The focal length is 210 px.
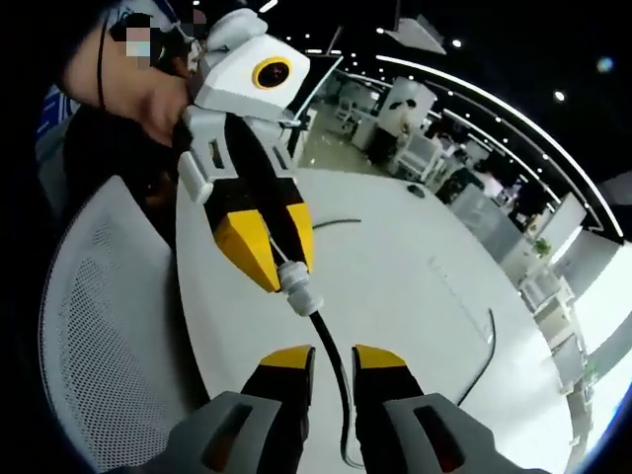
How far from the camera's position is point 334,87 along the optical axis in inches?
161.10

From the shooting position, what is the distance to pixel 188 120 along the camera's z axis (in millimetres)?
94

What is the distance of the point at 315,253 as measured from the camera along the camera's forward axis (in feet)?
1.305

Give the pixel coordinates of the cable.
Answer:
(335, 359)

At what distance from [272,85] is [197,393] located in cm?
31.8

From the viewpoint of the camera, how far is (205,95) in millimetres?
90

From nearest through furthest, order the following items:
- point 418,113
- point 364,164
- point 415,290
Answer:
1. point 415,290
2. point 364,164
3. point 418,113

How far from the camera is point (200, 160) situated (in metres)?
0.095

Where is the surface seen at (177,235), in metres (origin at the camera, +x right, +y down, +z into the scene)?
(-0.261, -0.017, 0.301)

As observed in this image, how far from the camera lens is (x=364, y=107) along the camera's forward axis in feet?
14.260

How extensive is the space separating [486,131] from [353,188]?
215.81 inches

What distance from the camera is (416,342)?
0.329 metres

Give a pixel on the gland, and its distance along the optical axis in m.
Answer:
(298, 289), 0.113 m

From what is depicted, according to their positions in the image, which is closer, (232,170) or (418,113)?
(232,170)

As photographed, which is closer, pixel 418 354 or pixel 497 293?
pixel 418 354

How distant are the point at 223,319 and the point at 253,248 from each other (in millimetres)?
200

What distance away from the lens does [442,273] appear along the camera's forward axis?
0.523m

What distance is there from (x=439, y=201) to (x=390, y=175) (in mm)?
2257

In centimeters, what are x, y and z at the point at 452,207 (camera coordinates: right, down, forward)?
(70.2, -20.6, 98.8)
